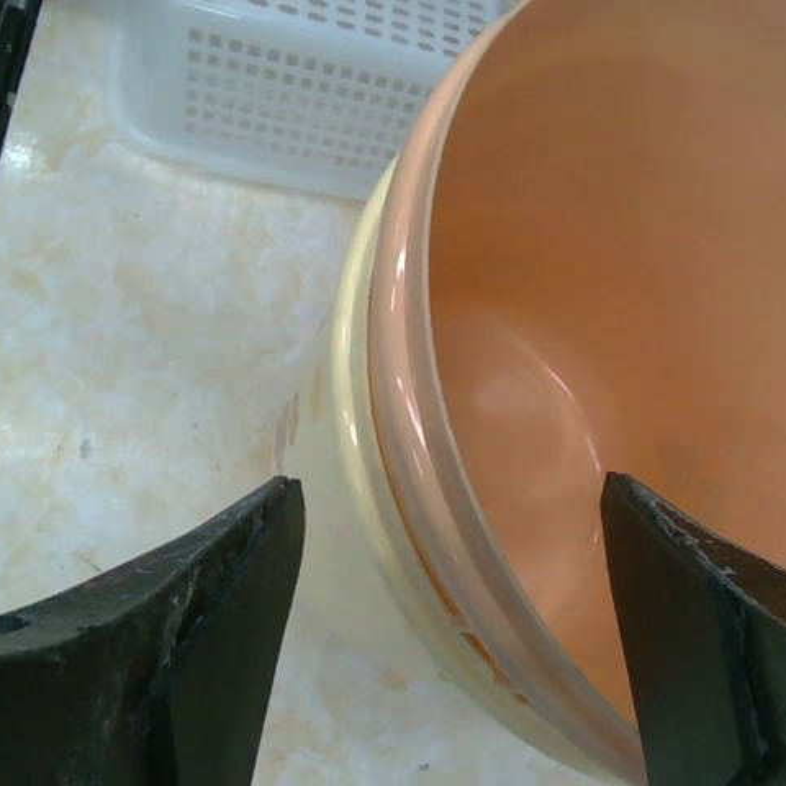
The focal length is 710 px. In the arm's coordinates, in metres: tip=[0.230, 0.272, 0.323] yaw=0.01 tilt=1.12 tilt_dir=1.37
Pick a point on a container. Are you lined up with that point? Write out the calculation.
Container: pixel (655, 298)
Spot straight below the gripper: (252, 526)
Gap right in the image ≈ 0.136 m
Gap up in the image ≈ 0.096 m
Image right, in the arm's axes = (cos(yaw), sin(yaw)) = (cos(0.01), sin(0.01)) = (1.000, 0.010)
Image up, in the arm's axes = (-sin(yaw), cos(yaw)) = (-0.010, 1.000)
Move = gap right × image right + gap up × image up = 0.136 × (1.000, 0.010) + 0.096 × (-0.010, 1.000) = (0.135, 0.097) m
Goal = tip + move = (0.230, 0.272) + (0.135, 0.097) = (0.365, 0.369) m
Length of the move = √(0.135² + 0.097²) = 0.166 m
Lined up (within 0.02 m)? 0.166 ≥ 0.02, so no
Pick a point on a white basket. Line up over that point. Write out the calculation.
White basket: pixel (269, 89)
Spot straight below the gripper: (252, 526)
Gap right in the image ≈ -0.016 m, ignoring height (the point only appears right of the landing spot because of the viewpoint)
Gap up in the image ≈ 0.250 m
Image right, in the arm's axes = (cos(yaw), sin(yaw)) = (cos(0.01), sin(0.01)) = (1.000, 0.010)
Image up, in the arm's axes = (-sin(yaw), cos(yaw)) = (-0.010, 1.000)
Move = gap right × image right + gap up × image up = -0.016 × (1.000, 0.010) + 0.250 × (-0.010, 1.000) = (-0.018, 0.250) m
Goal = tip + move = (0.230, 0.272) + (-0.018, 0.250) = (0.212, 0.522) m
Length of the move = √((-0.018)² + 0.250²) = 0.251 m
Lined up before the move (within 0.02 m)? 0.251 ≥ 0.02, so no
